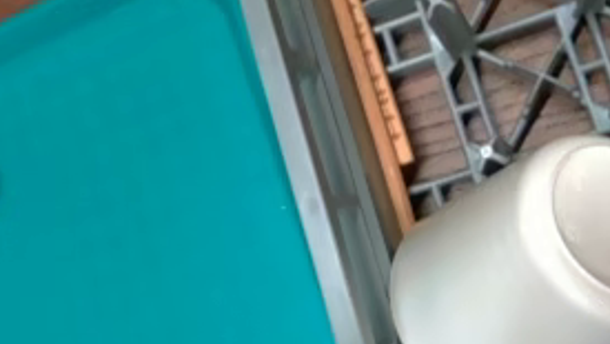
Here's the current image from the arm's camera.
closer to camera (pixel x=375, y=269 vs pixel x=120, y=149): Pixel x=375, y=269
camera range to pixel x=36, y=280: 38.2 cm
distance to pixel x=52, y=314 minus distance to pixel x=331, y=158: 12.7 cm
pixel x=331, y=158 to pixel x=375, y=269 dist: 4.3 cm
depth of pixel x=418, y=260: 22.5 cm
